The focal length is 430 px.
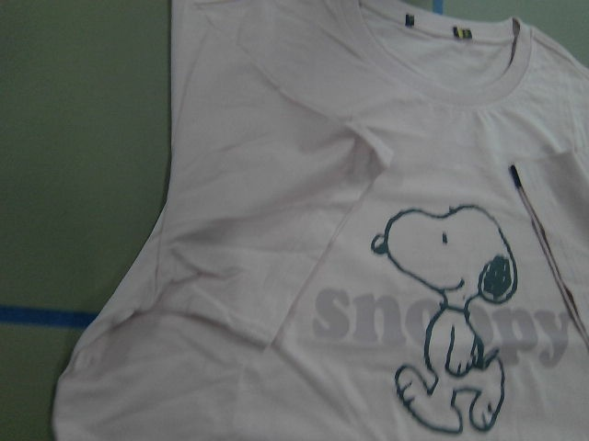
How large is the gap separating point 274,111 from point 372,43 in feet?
0.356

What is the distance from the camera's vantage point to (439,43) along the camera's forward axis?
370 millimetres

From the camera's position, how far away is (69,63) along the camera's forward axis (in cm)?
28.7

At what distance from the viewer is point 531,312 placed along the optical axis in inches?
12.92

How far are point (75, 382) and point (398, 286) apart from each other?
8.41 inches

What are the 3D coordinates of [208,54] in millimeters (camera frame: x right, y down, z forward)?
(-63, -124, 314)

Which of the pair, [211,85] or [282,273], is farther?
[211,85]

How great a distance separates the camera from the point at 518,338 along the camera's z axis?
319mm

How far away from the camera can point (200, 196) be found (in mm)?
287

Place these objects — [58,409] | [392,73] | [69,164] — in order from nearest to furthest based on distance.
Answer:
1. [58,409]
2. [69,164]
3. [392,73]

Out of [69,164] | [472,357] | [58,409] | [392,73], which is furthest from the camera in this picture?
[392,73]

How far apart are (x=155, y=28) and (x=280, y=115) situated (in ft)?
0.357

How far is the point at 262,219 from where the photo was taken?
0.963 ft

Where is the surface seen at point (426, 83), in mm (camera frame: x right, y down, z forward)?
(110, -117, 356)

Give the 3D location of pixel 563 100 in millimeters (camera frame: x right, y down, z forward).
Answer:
(246, -112, 390)

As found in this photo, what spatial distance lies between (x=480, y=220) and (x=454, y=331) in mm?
91

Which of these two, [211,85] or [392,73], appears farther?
[392,73]

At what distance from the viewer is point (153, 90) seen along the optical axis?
0.297 m

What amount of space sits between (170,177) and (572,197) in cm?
32.8

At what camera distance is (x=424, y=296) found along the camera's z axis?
12.18 inches

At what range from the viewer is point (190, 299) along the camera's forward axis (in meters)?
0.268

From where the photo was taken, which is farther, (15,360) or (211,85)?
(211,85)

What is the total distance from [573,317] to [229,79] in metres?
0.322
